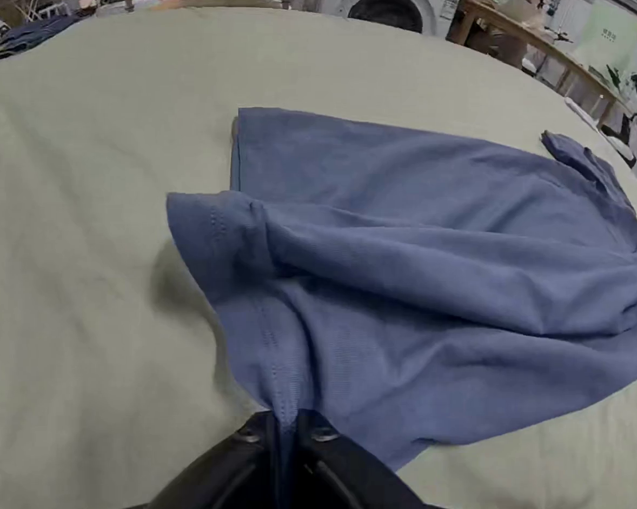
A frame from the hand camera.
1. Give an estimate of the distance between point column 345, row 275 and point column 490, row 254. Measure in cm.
~12.1 cm
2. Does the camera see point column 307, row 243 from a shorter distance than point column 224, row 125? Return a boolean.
True
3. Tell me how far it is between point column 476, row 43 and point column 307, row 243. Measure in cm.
~241.2 cm
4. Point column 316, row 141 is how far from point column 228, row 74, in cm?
~15.8 cm
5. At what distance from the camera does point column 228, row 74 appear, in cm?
~30.1 cm
